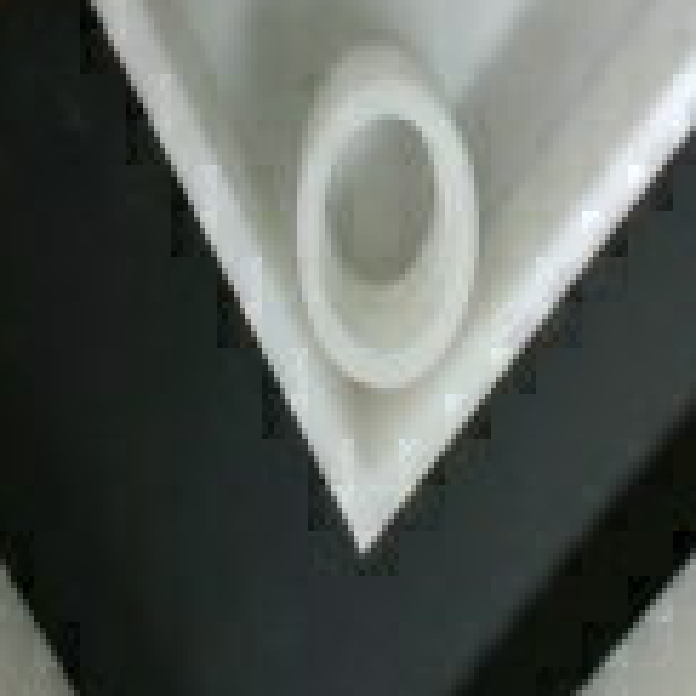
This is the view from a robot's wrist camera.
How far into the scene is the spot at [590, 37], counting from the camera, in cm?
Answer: 17.8 centimeters
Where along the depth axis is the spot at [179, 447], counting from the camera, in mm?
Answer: 193 millimeters
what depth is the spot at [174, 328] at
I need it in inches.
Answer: 7.4 inches
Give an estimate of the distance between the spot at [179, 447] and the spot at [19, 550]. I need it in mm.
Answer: 37 millimeters
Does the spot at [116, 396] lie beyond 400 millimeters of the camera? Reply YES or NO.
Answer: NO
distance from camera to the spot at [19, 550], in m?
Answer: 0.194 meters
